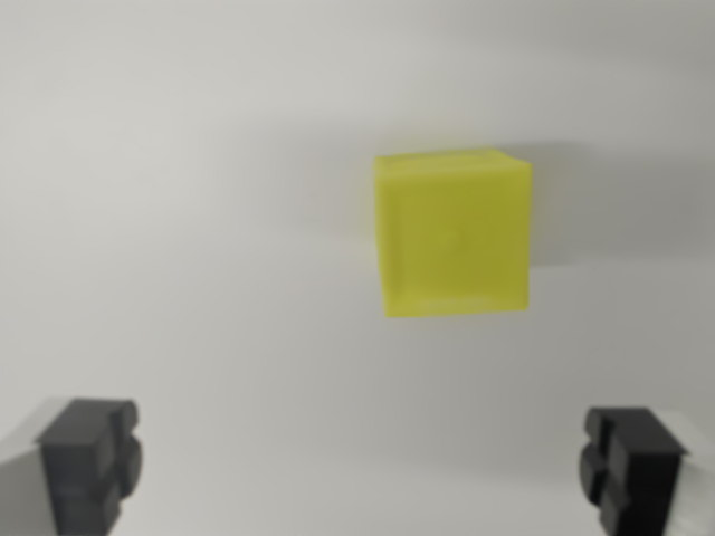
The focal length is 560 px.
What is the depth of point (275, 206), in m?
0.25
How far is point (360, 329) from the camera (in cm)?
27.1
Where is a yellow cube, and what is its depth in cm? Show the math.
Pixel: (453, 209)
Endpoints: (376, 234), (528, 230)
Apparent size = sqrt((528 - 376)**2 + (234 - 230)**2) = 152 px
Physical size ~ 5.5 cm
Distance = focal length * physical size / apparent size = 560 * 5.5 / 152 = 20.3 cm
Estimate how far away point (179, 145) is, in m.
0.25
